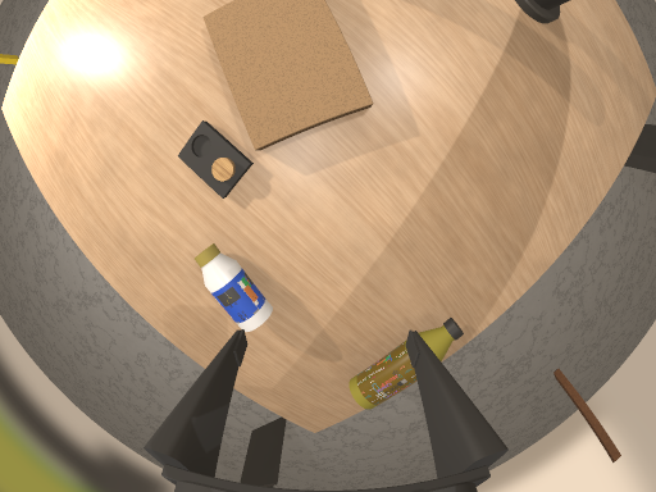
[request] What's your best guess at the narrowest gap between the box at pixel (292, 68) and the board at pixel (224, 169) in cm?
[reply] 1.6 cm
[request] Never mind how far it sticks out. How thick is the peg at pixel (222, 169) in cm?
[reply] 2.5 cm
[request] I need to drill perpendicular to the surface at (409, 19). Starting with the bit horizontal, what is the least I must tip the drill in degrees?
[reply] 90°
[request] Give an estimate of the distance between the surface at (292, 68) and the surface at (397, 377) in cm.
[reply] 37.6 cm
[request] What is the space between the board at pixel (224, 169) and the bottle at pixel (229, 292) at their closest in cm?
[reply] 5.2 cm
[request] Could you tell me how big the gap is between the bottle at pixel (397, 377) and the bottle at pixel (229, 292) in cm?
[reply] 16.1 cm
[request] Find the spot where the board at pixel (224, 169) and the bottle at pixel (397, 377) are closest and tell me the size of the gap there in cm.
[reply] 28.9 cm
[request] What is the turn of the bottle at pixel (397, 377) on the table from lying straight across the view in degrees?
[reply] 46°
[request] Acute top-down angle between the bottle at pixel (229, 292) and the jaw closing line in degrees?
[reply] 58°
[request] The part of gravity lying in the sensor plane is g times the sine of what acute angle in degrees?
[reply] 20°
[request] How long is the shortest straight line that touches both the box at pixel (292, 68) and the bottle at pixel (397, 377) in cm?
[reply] 27.1 cm
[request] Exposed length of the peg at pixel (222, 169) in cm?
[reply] 0.7 cm
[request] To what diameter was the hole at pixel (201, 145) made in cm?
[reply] 2.5 cm
